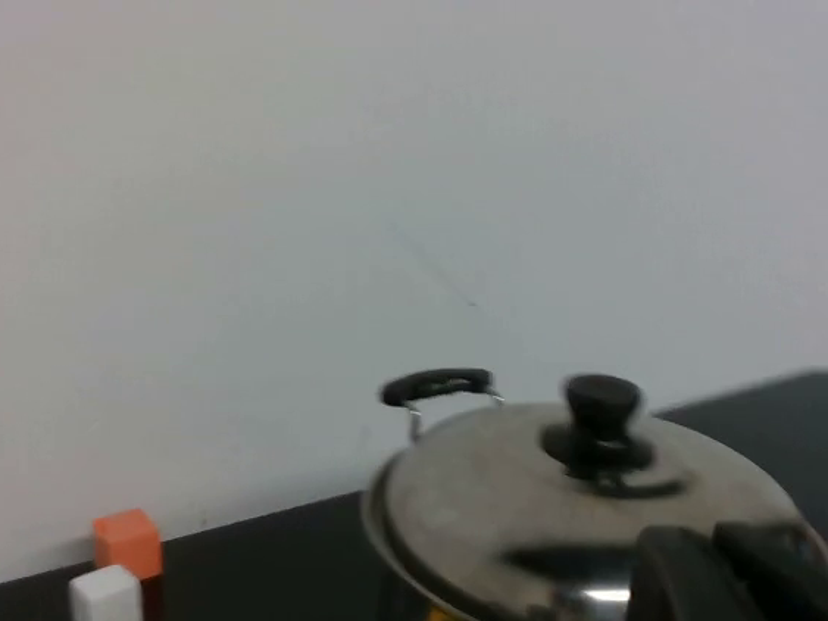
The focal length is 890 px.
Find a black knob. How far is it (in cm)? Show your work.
Location: (603, 403)
Opposite edges: (565, 394), (631, 416)
Apparent size = sqrt((631 - 565)^2 + (416 - 394)^2) = 70 px
Actual size ≈ 3.2 cm
Distance = focal length * actual size / apparent size = 890 * 3.2 / 70 = 40.7 cm
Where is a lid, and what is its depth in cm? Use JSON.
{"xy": [515, 506], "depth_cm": 39.6}
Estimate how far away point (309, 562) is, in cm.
61.8
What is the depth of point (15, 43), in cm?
49.5
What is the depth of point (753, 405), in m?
0.928
